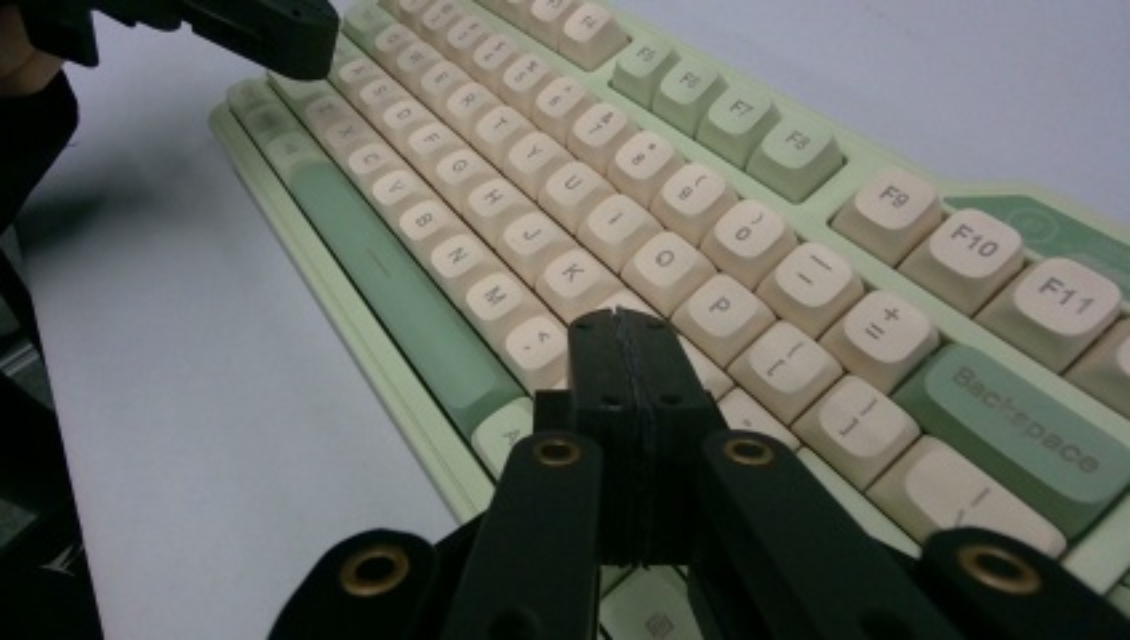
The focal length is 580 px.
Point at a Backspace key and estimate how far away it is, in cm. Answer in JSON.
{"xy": [1019, 414], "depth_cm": 10.7}
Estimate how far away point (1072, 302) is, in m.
0.112
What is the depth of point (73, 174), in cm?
27.2
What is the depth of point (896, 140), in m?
0.190
